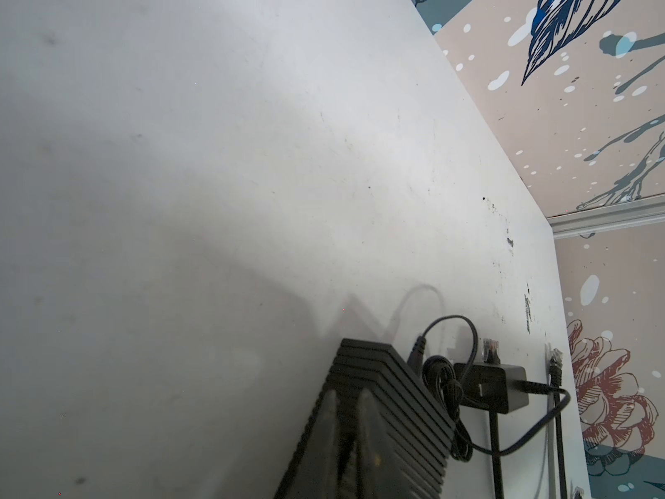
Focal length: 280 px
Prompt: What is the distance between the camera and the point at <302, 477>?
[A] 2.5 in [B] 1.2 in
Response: [A] 2.5 in

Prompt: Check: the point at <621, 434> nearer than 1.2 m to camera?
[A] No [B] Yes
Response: [B] Yes

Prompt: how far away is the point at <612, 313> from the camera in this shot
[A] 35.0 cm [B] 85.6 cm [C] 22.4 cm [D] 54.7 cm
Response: [D] 54.7 cm

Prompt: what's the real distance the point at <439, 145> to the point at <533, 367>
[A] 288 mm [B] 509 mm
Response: [A] 288 mm

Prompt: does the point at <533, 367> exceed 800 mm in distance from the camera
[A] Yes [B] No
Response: [B] No

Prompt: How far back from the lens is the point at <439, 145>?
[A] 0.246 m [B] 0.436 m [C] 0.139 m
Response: [A] 0.246 m

